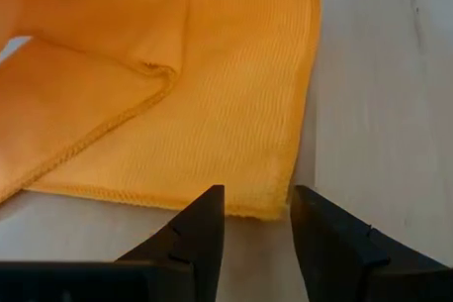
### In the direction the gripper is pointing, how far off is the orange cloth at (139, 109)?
About 2.3 in.

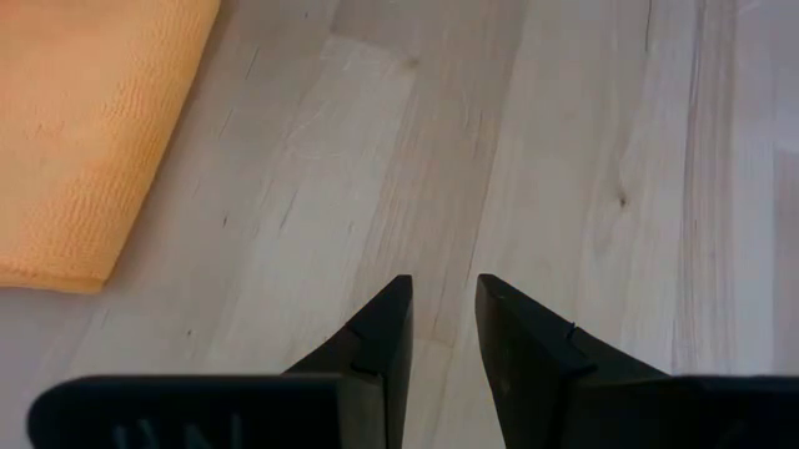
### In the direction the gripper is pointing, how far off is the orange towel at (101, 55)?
About 4.0 in.

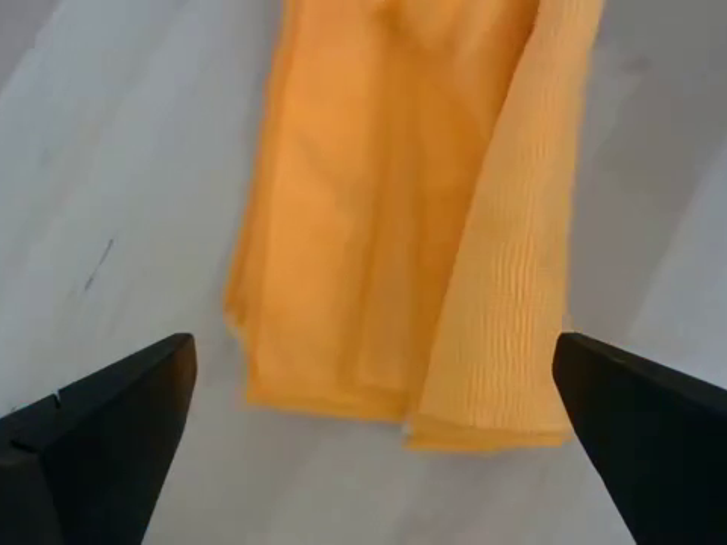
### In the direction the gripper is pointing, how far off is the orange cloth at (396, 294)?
About 3.9 in.

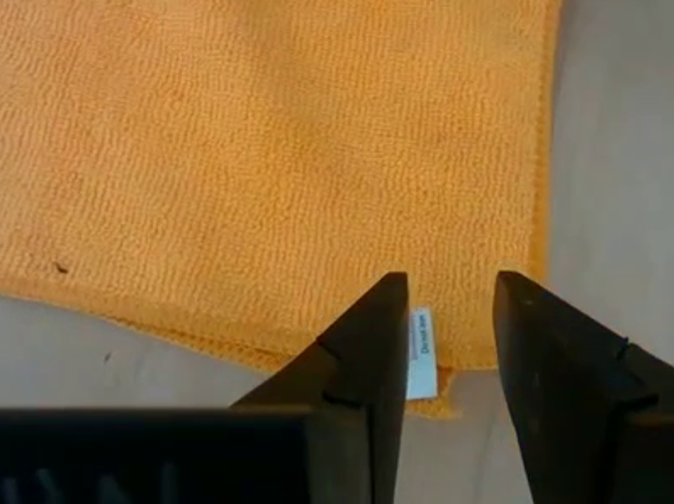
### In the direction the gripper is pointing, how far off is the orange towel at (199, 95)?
About 2.9 in.

